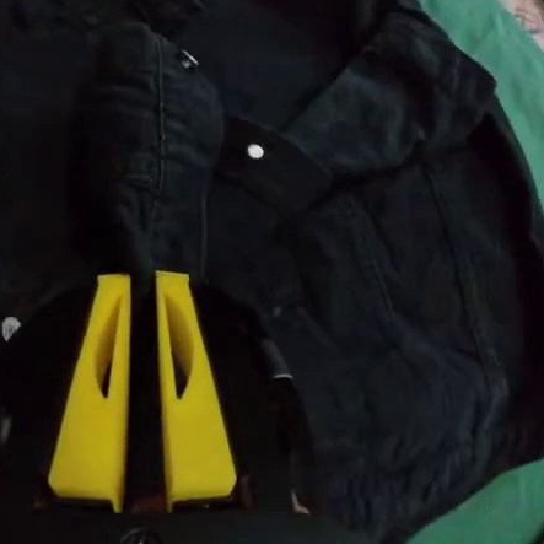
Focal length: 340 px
Query: depth of the surface at x=160, y=527
[cm] Tell me briefly.
Result: The depth of the surface at x=160, y=527 is 4.3 cm.
Query: depth of the surface at x=286, y=227
[cm] Tell me briefly.
Result: The depth of the surface at x=286, y=227 is 23.8 cm.
Query: depth of the surface at x=411, y=365
[cm] Tell me briefly.
Result: The depth of the surface at x=411, y=365 is 24.7 cm.
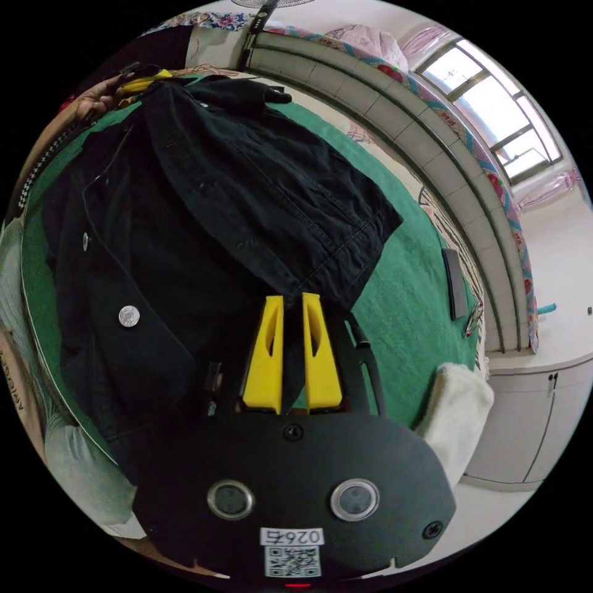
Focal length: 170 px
Query: depth of the surface at x=422, y=206
[cm] Tell me briefly.
Result: The depth of the surface at x=422, y=206 is 39.9 cm.
Query: depth of the surface at x=325, y=165
[cm] Tell me briefly.
Result: The depth of the surface at x=325, y=165 is 24.9 cm.
Query: depth of the surface at x=333, y=146
[cm] Tell me briefly.
Result: The depth of the surface at x=333, y=146 is 28.0 cm.
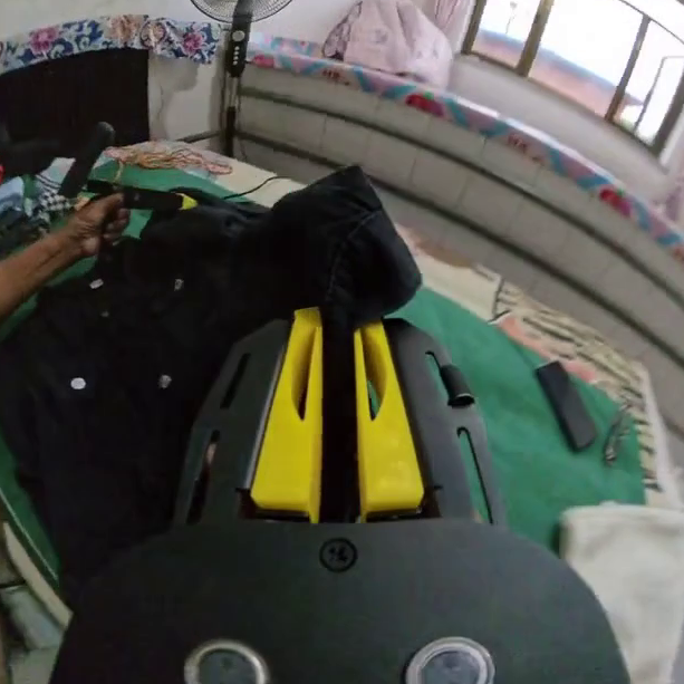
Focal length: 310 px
Query: depth of the surface at x=410, y=186
[cm] Tell me briefly.
Result: The depth of the surface at x=410, y=186 is 123.9 cm.
Query: depth of the surface at x=320, y=79
[cm] Tell me briefly.
Result: The depth of the surface at x=320, y=79 is 107.9 cm.
Query: depth of the surface at x=278, y=42
[cm] Tell me briefly.
Result: The depth of the surface at x=278, y=42 is 132.8 cm.
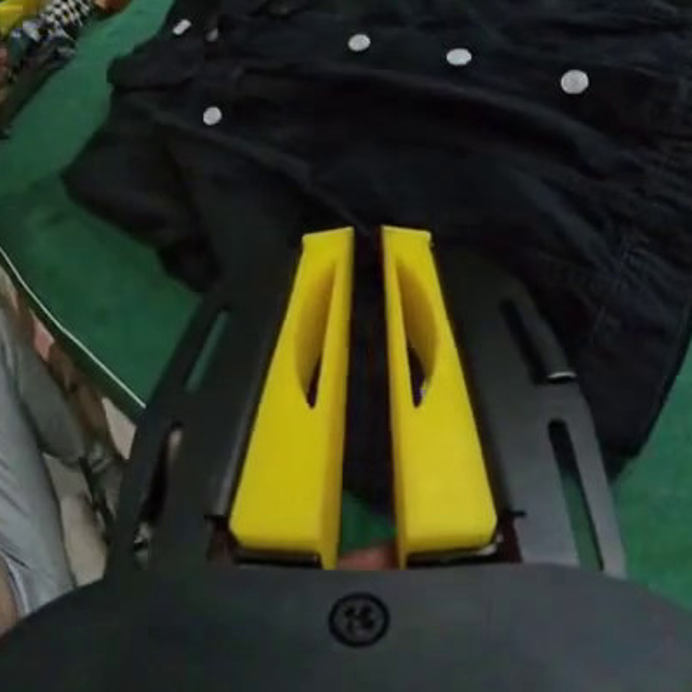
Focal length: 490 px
Query: depth of the surface at x=466, y=93
[cm] Tell me briefly.
Result: The depth of the surface at x=466, y=93 is 31.7 cm.
Query: depth of the surface at x=677, y=536
[cm] Tell me briefly.
Result: The depth of the surface at x=677, y=536 is 21.9 cm.
Query: depth of the surface at x=258, y=14
[cm] Tell me briefly.
Result: The depth of the surface at x=258, y=14 is 46.0 cm.
